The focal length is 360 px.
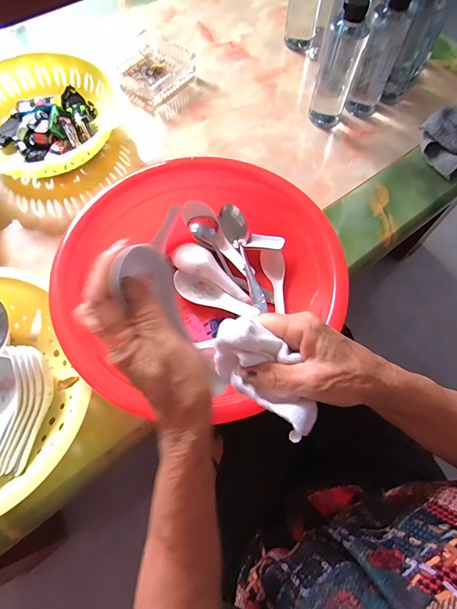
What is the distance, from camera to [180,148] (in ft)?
1.976

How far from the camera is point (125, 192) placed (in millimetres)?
423

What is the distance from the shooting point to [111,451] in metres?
0.399

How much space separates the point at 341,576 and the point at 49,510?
292 millimetres

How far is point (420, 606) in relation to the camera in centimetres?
20.3

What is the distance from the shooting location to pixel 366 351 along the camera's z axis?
275 mm

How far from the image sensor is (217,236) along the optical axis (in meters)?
0.468

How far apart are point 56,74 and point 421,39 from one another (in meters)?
0.571

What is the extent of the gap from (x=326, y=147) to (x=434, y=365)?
998 millimetres

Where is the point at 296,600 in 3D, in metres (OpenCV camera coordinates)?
(0.050, 0.216, 0.272)

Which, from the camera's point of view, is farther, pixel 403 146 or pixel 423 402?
pixel 403 146

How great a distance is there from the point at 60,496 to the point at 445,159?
26.87 inches

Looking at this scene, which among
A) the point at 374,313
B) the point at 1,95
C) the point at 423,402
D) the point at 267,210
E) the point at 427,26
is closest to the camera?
the point at 423,402

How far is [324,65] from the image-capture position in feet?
1.715

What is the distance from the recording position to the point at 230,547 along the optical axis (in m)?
0.479

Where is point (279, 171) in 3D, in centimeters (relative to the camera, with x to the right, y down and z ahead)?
(8.0, -20.9, 55.3)

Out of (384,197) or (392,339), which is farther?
(392,339)

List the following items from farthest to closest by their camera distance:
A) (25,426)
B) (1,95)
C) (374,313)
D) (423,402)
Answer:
(374,313)
(1,95)
(25,426)
(423,402)

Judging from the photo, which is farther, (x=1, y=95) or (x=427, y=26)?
(x=1, y=95)

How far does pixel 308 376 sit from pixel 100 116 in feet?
1.789

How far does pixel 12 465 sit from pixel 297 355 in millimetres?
309

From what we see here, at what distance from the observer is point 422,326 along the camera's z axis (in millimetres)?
1210

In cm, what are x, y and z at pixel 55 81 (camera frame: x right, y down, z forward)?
(-27.9, -36.1, 57.8)
